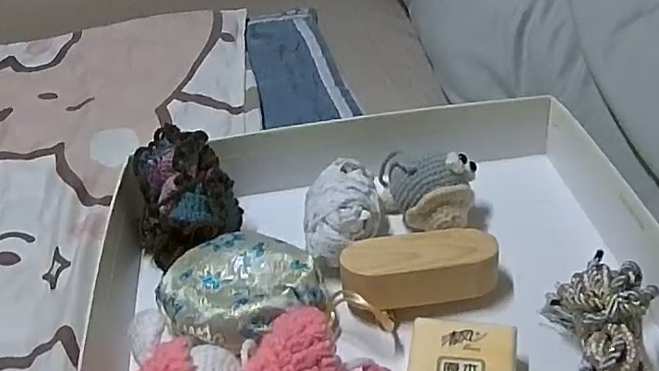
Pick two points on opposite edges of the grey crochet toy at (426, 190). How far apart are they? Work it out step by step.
Physical size ≈ 6.1 cm
Endpoints: (381, 189), (473, 192)
Size in the image = √((473 - 381)² + (192 - 189)²) = 92 px
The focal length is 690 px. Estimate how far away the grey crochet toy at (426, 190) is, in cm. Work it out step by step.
Distance from the camera = focal length × physical size / size in the image = 690 × 6.1 / 92 = 45.8 cm
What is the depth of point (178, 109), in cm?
58.5
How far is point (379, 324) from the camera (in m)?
0.389
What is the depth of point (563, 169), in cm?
49.7
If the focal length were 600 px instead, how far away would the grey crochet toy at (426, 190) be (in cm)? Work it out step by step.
Distance from the camera = focal length × physical size / size in the image = 600 × 6.1 / 92 = 39.8 cm
